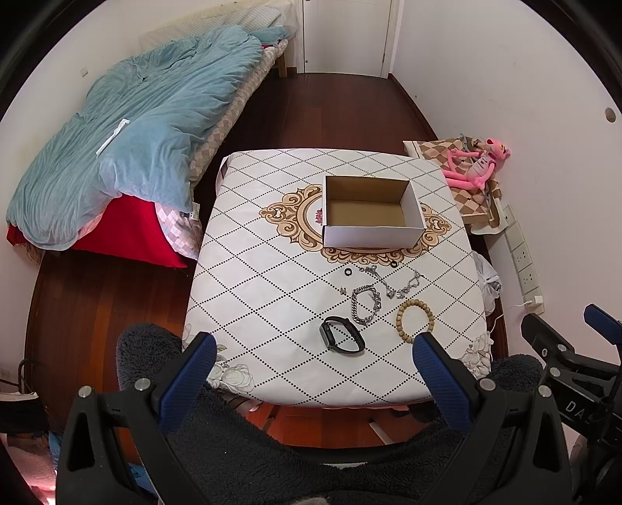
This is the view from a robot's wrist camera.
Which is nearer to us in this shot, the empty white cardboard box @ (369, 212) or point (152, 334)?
Point (152, 334).
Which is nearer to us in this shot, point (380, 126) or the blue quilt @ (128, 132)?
The blue quilt @ (128, 132).
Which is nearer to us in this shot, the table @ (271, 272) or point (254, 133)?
The table @ (271, 272).
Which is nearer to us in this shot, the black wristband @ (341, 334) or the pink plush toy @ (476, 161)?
The black wristband.
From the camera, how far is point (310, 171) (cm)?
53.5 centimeters.
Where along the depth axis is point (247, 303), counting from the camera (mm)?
396 millimeters.
